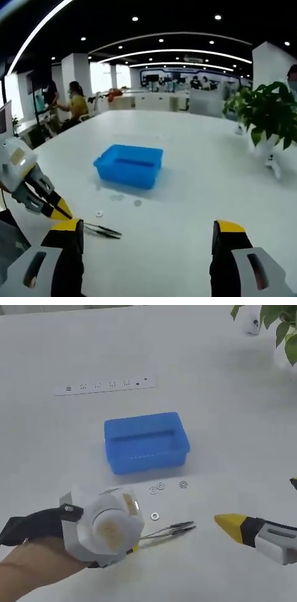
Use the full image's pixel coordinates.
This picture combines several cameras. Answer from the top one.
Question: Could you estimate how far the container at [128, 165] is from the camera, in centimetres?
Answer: 40.2 cm.

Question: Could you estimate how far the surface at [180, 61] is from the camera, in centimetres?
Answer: 471.3 cm.

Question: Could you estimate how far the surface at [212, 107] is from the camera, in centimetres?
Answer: 146.1 cm.

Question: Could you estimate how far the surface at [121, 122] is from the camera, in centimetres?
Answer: 83.8 cm.

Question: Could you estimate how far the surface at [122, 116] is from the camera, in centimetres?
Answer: 97.4 cm.

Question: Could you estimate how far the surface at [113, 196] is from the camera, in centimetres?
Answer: 29.3 cm.

